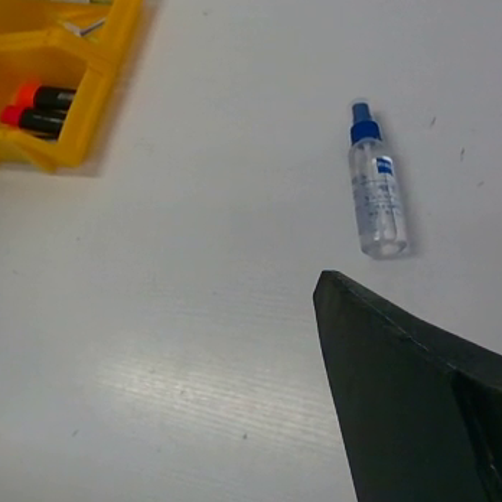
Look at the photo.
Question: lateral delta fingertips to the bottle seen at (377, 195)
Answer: Right 154 mm.

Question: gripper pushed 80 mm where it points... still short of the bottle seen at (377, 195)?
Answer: Yes.

